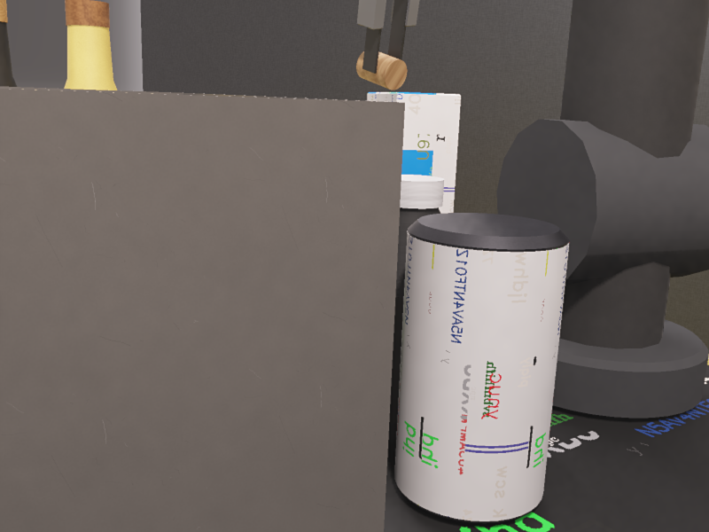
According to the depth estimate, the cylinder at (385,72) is 29 in from the camera.
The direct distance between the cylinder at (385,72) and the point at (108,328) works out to 22 in.
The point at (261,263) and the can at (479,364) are 4 in apart.
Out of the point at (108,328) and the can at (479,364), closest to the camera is the point at (108,328).
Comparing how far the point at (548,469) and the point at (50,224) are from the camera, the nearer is the point at (50,224).
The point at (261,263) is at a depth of 9 in.
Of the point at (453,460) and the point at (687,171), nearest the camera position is the point at (453,460).
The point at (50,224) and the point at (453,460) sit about 7 in from each other.
